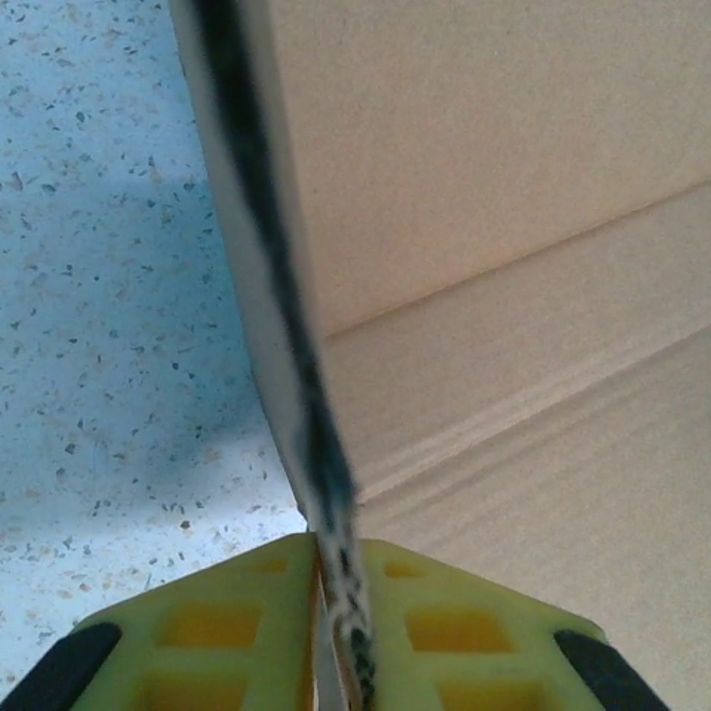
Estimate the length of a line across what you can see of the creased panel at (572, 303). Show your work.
Real size ≈ 4.8 cm
Endpoints: (546, 250), (608, 375)
Size in pixels = sqrt((608 - 546)^2 + (375 - 250)^2) = 140 px
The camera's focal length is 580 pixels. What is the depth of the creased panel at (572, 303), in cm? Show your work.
Distance = focal length * real size / size in pixels = 580 * 4.8 / 140 = 19.9 cm
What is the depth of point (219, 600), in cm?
7.0
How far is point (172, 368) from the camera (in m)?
0.170
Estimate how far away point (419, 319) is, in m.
0.182
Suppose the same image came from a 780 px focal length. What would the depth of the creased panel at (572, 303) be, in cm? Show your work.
Distance = focal length * real size / size in pixels = 780 * 4.8 / 140 = 26.7 cm
